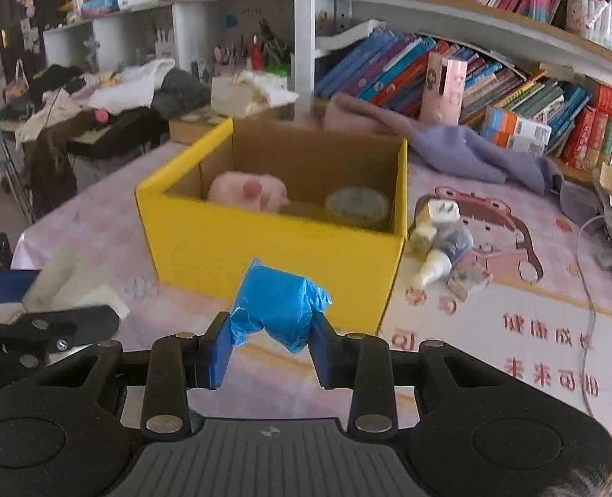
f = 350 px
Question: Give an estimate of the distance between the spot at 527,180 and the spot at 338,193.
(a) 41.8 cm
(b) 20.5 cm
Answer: a

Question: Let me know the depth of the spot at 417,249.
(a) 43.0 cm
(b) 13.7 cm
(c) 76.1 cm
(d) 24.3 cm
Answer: a

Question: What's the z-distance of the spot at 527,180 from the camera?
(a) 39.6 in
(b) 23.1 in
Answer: b

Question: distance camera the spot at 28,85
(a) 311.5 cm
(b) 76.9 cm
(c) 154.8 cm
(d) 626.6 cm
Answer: c

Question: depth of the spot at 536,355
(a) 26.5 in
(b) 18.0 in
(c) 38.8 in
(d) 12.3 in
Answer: d

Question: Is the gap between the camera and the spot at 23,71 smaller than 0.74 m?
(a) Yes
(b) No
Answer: b

